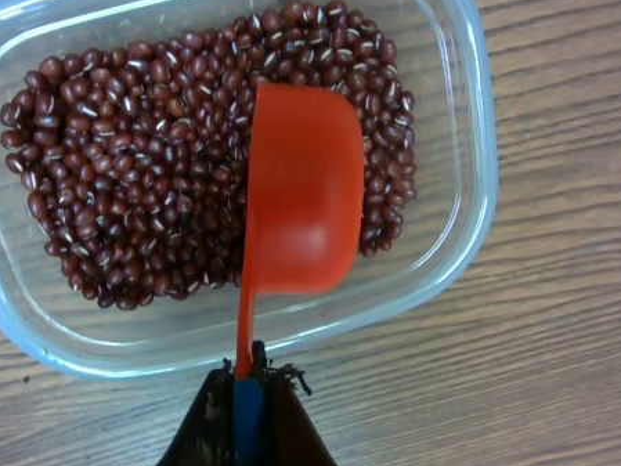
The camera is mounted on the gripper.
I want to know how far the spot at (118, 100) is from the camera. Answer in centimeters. 14.6
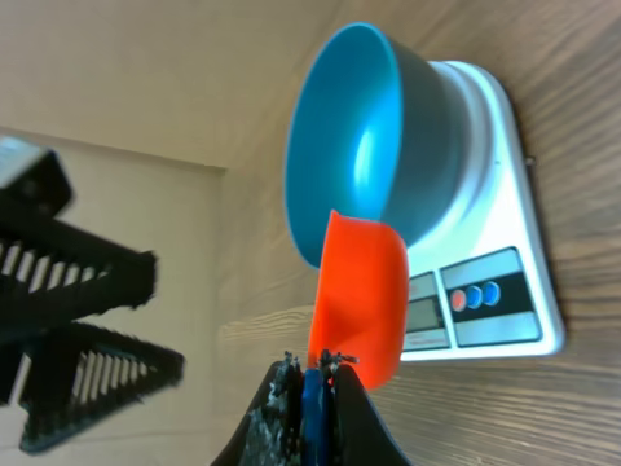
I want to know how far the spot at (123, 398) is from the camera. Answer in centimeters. 21.5
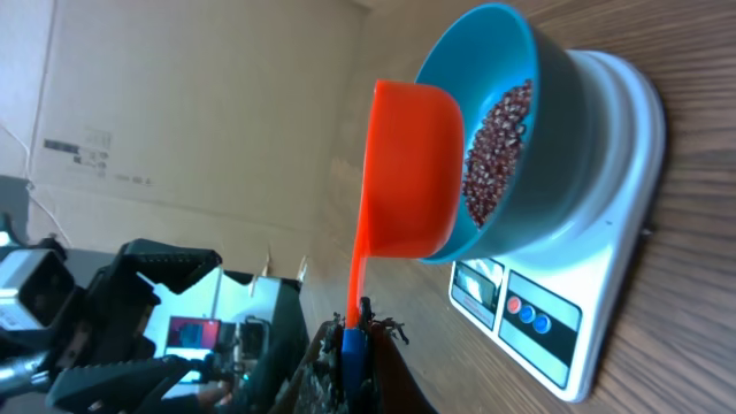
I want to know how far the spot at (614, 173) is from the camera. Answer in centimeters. 20.4
